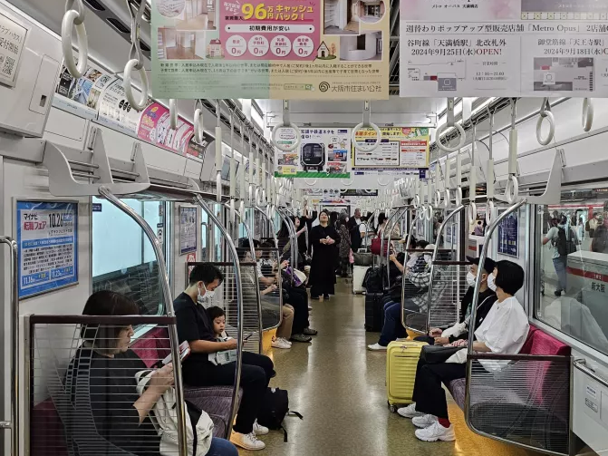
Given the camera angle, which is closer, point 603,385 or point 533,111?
point 603,385

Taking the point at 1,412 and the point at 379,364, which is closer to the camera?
the point at 1,412

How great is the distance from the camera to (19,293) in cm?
271

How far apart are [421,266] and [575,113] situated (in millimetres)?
3492

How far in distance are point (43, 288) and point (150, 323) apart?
3.77 feet

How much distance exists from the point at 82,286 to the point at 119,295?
100cm

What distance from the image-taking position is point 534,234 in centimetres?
535

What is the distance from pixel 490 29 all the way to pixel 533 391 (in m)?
2.51

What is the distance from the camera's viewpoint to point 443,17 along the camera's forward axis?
2.03 meters

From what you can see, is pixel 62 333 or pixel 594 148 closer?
pixel 62 333

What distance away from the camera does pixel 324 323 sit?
9.27 meters

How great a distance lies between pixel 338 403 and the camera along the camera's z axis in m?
5.43

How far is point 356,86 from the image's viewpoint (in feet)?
6.78

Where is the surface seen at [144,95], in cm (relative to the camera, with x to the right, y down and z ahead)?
(-63, -52, 212)

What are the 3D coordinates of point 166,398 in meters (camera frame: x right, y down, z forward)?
(-0.63, 0.78, 2.46)

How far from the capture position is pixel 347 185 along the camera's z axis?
17.2 metres

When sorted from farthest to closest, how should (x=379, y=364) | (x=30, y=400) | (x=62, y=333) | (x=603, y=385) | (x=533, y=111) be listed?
(x=379, y=364)
(x=533, y=111)
(x=603, y=385)
(x=62, y=333)
(x=30, y=400)

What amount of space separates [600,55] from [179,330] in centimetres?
321

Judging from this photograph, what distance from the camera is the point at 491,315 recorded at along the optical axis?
14.7ft

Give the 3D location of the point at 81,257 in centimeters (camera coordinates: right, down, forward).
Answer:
(-144, 19, 348)

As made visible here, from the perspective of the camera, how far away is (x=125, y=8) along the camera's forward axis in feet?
10.1

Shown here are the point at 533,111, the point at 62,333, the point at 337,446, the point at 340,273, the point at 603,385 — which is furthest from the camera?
the point at 340,273

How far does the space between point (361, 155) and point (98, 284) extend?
15.6 ft
